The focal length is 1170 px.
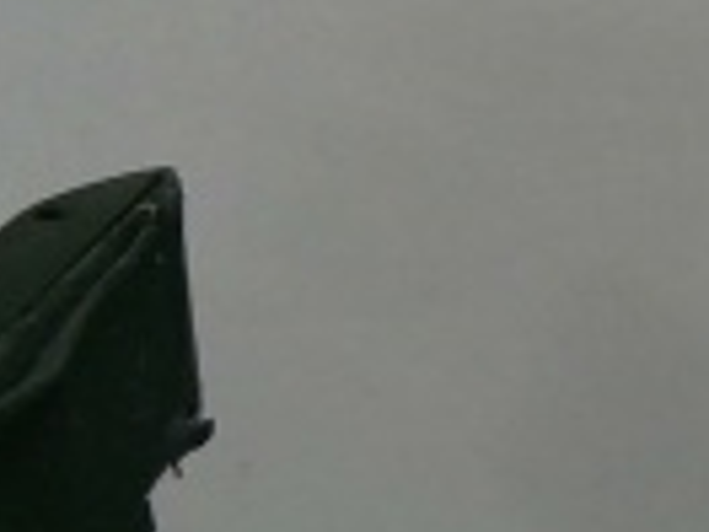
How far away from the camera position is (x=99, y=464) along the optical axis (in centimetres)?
8.4

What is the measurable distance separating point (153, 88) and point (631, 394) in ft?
0.274

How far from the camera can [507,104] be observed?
165 millimetres

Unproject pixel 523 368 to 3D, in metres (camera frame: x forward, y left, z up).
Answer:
(0.145, -0.021, -0.013)

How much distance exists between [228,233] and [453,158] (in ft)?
0.104

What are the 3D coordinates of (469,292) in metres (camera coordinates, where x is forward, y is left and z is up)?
(0.151, -0.015, -0.003)

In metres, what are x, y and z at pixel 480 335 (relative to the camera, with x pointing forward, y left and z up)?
(0.148, -0.016, -0.009)

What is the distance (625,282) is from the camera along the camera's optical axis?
14.8 centimetres

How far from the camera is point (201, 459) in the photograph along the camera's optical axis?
0.147 metres

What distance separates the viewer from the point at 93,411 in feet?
0.272

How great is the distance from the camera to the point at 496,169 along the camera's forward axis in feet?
0.524

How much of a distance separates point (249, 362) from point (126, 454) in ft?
0.212

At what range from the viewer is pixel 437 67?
0.558ft

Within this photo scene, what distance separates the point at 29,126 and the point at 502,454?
85 millimetres

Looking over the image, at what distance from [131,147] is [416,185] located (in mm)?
41

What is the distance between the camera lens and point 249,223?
16.3cm

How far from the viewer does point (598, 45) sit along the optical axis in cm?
16.7

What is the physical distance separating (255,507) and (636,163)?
6.6 centimetres
